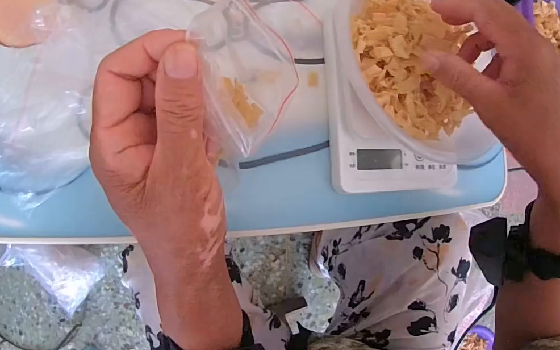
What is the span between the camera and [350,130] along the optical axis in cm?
28.7

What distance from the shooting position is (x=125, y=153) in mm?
154

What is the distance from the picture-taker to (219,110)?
0.546ft

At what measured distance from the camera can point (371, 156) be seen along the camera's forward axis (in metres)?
0.29

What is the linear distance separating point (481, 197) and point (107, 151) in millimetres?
380

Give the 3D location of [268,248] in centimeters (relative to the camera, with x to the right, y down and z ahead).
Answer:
(-2.7, 17.5, 82.2)

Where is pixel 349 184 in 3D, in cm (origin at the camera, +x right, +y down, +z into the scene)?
(5.7, 0.8, 28.7)

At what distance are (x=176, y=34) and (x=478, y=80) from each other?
17.8 cm

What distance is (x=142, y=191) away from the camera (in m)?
0.16

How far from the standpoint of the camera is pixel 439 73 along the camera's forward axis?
0.689 ft

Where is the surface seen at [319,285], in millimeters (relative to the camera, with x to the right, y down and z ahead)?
(97, 272, 833)

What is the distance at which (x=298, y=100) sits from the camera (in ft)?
0.97

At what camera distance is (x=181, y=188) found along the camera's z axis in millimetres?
154

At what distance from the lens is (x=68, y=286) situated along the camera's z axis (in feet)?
1.99
